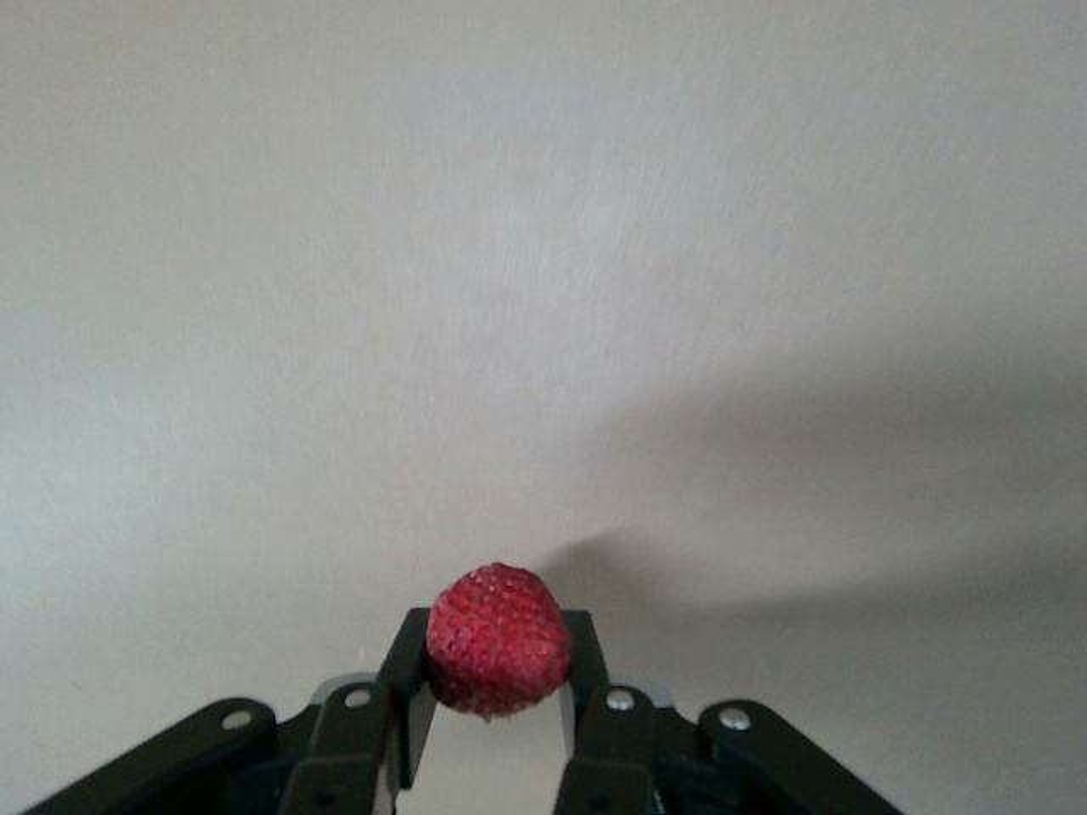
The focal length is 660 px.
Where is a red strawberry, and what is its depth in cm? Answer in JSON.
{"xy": [496, 629], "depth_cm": 13.3}
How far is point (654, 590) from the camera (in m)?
0.179
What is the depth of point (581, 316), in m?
0.175
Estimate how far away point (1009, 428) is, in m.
0.150
